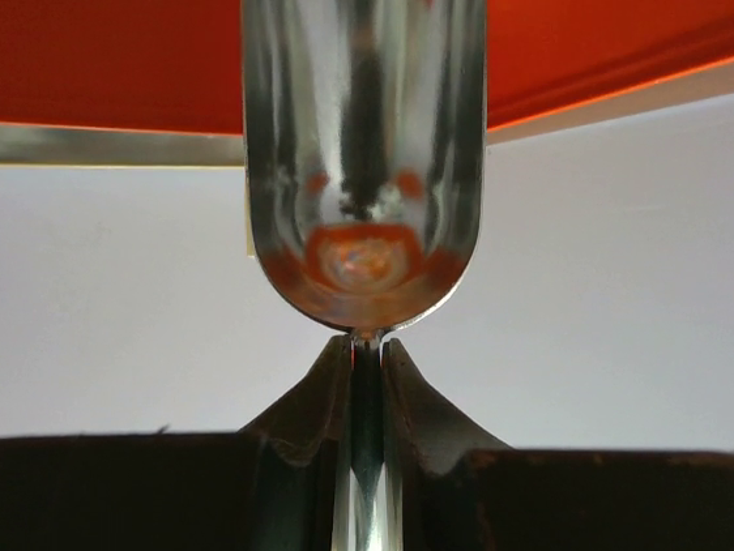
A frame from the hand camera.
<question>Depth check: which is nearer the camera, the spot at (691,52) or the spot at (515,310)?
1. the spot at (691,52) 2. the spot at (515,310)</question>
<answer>1</answer>
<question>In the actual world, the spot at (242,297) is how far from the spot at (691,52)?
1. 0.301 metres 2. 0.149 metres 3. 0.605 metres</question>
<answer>3</answer>
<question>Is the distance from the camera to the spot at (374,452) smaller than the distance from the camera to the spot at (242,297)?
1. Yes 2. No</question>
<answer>1</answer>
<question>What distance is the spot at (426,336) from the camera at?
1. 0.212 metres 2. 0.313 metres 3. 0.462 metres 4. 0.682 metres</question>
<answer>4</answer>
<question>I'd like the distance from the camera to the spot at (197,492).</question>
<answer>0.032 metres.</answer>
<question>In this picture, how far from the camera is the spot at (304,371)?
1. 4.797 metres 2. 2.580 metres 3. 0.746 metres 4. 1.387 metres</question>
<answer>3</answer>
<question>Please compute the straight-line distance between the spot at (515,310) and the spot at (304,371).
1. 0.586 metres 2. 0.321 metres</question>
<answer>2</answer>
